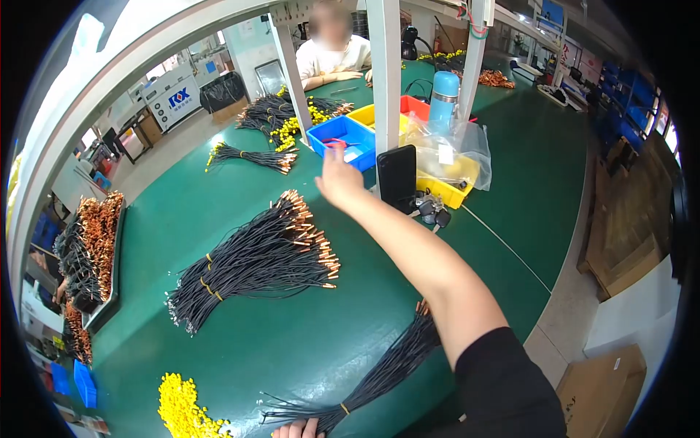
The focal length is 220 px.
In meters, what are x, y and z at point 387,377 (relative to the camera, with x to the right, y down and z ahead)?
(0.063, 0.235, 0.292)

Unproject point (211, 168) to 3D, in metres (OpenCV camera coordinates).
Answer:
(-0.493, -0.215, 0.679)

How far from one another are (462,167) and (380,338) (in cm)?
43.5

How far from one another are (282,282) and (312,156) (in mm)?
379

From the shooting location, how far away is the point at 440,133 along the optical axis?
1.544 feet

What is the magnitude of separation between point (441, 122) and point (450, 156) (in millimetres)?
89

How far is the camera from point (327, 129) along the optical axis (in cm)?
62.0

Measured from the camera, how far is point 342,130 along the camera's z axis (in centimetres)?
65.1

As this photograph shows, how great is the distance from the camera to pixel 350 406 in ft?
0.905

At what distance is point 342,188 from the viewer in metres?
0.363

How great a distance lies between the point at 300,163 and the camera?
612 millimetres

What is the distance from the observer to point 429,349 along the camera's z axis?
31.3 centimetres

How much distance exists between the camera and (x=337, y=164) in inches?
15.58

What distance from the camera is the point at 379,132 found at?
345 mm

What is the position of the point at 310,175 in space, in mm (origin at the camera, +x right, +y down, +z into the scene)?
(-100, -142, 587)
